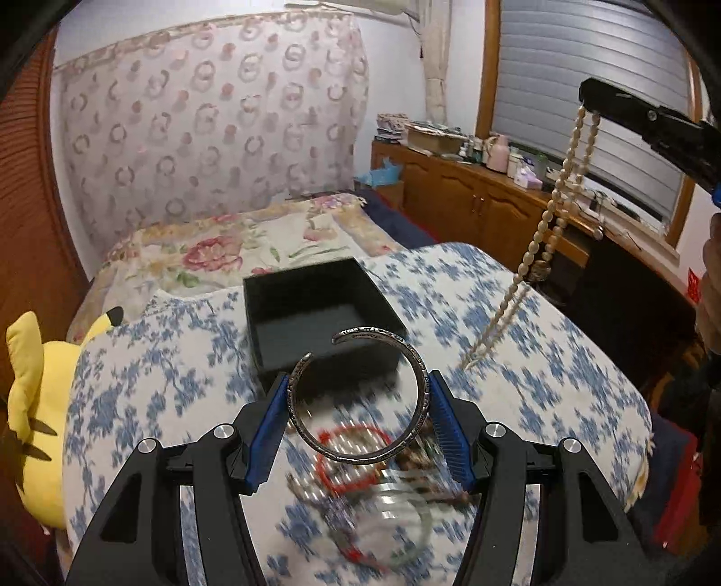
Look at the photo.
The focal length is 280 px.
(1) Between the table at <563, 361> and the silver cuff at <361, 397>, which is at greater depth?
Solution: table
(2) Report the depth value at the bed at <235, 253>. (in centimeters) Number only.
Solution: 96.9
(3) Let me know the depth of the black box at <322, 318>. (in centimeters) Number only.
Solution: 32.2
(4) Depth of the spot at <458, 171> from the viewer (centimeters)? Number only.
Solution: 142.5
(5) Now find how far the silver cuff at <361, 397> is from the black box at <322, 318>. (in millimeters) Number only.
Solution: 113
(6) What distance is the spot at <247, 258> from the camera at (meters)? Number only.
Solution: 0.946
